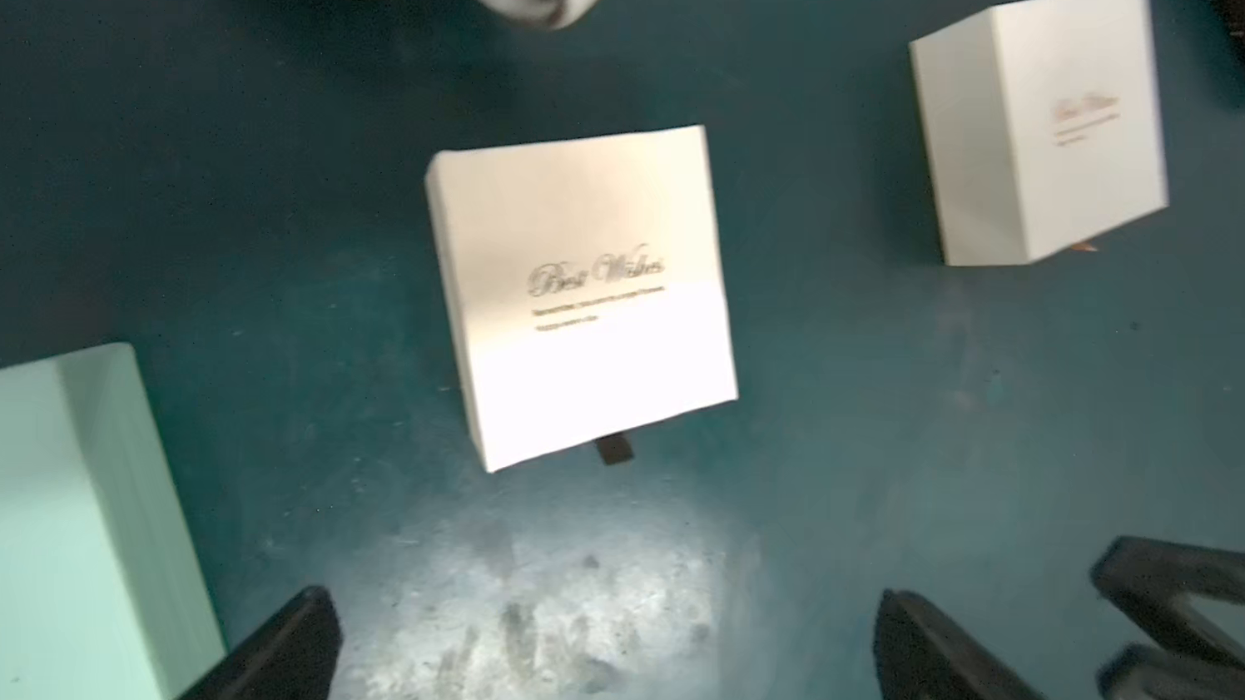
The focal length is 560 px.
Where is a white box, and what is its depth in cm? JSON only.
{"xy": [1036, 79], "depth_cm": 20.8}
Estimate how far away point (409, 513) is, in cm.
17.4
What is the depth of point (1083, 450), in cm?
28.4
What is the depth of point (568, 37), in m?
0.18
